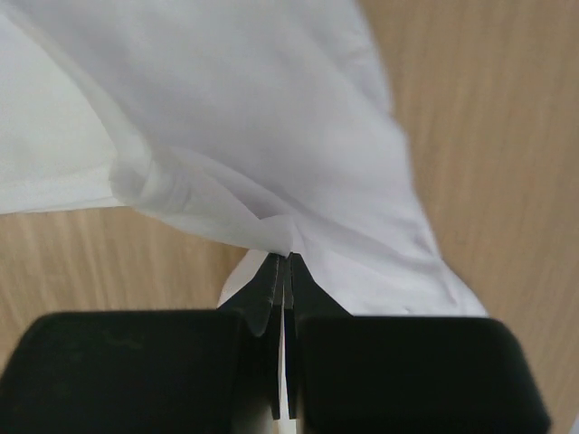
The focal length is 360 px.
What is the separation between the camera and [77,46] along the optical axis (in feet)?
0.53

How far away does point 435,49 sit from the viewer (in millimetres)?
219

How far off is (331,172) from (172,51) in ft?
0.38

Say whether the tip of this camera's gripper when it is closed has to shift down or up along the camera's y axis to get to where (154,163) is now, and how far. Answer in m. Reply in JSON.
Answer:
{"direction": "up", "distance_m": 0.047}

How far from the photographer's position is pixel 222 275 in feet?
0.77

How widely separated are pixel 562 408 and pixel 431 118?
48.5cm

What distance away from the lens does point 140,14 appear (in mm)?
162

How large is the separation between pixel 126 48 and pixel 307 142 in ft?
0.35

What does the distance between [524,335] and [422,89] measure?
308 millimetres

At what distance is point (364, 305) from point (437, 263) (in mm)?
68

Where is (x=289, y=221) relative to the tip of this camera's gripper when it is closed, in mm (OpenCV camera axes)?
(2, -15, 76)

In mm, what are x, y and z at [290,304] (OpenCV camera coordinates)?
(0, 22, 90)

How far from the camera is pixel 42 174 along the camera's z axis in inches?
6.98

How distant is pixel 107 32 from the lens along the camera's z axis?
6.36 inches

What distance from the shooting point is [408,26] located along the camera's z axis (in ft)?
0.68

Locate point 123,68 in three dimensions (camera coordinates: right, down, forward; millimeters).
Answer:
(-81, -72, 171)

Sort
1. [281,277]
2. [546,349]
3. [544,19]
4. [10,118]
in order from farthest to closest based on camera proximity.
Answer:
[546,349] > [544,19] > [10,118] > [281,277]

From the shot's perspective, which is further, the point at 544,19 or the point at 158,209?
the point at 544,19

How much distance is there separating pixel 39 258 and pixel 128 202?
0.199ft

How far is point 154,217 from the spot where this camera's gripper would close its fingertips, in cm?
9.5

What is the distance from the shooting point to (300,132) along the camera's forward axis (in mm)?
214

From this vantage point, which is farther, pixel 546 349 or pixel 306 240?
pixel 546 349

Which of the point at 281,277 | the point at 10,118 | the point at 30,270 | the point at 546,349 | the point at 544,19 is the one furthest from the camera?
the point at 546,349

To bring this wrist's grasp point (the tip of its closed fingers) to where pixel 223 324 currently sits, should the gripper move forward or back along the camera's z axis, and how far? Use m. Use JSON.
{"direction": "back", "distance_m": 0.113}

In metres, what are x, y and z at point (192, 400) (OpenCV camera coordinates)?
(-0.008, 0.015, 0.029)

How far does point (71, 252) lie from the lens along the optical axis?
0.659 ft

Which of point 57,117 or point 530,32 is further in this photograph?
point 530,32
